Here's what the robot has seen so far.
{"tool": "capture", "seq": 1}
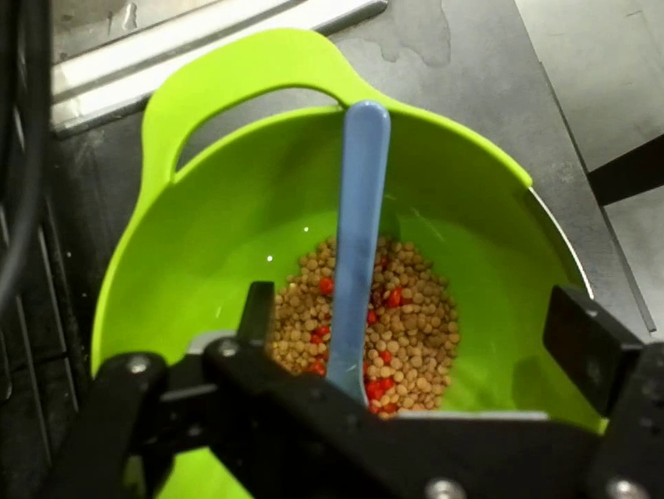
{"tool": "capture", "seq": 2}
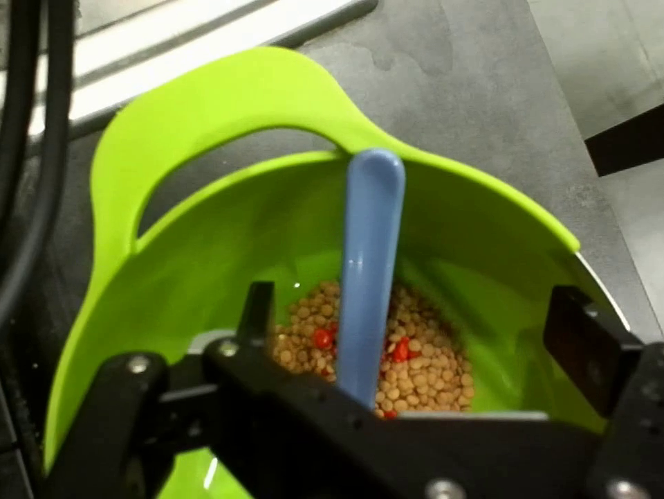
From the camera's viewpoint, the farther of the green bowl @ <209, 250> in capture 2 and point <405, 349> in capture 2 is point <405, 349> in capture 2.
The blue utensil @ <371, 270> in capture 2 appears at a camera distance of 166 millimeters.
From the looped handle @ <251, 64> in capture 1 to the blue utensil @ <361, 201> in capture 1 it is 70 millimeters.
